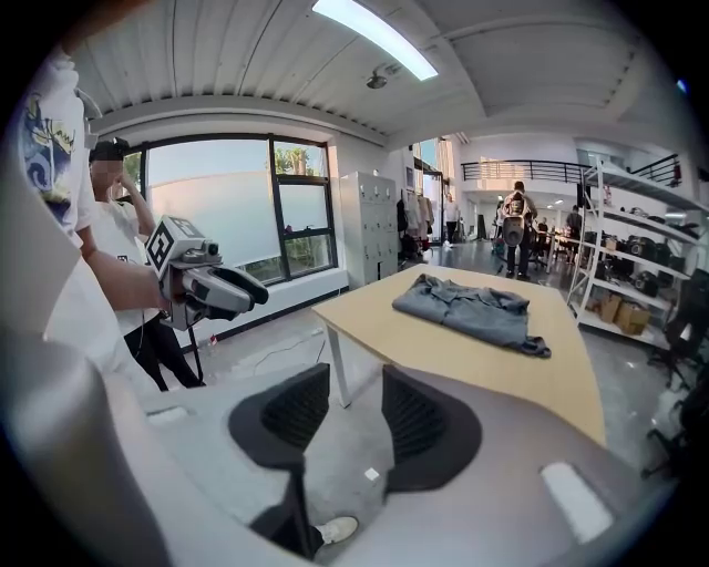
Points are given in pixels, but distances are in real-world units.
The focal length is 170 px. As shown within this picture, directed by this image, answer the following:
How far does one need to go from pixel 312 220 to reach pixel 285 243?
587 mm

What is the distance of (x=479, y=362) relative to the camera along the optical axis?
33.8 cm

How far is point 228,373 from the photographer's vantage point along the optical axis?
3.936 feet

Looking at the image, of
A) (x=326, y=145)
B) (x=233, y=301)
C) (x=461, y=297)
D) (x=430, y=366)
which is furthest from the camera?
(x=326, y=145)

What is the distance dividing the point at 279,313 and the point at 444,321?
7.186ft

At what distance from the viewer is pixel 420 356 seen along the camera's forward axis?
39.6 cm

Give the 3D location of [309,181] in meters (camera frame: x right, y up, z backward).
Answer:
(-0.718, 1.594, -2.306)

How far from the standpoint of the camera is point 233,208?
1765 millimetres

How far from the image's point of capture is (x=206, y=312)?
0.688 ft

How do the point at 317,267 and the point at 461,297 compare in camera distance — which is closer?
the point at 461,297

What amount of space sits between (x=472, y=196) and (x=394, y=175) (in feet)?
18.032

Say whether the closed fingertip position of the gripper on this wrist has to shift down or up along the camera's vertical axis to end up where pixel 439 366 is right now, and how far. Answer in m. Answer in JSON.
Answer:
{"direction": "down", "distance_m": 0.147}

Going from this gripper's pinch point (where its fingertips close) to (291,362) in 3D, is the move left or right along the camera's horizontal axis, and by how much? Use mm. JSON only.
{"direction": "left", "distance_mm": 573}

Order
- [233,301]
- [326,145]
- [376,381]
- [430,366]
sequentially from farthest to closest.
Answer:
[326,145] → [376,381] → [430,366] → [233,301]

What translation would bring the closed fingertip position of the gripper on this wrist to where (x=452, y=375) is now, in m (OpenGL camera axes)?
(0.227, -0.158, -0.215)

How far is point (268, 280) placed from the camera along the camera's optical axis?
2.289m

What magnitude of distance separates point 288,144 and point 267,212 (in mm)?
1122

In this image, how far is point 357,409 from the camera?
940 mm

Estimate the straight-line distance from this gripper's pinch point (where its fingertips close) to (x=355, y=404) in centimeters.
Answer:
115.4

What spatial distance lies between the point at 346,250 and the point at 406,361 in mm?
2443

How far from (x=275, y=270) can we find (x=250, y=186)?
1.233 meters

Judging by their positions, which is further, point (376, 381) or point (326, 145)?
point (326, 145)

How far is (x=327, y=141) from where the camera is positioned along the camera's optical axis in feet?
7.408

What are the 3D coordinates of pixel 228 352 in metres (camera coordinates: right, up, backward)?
(-1.372, -0.747, -1.471)

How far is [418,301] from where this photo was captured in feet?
2.094

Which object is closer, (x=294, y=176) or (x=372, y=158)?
(x=294, y=176)

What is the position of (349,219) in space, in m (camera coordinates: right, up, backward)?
(-0.097, 0.968, -2.436)
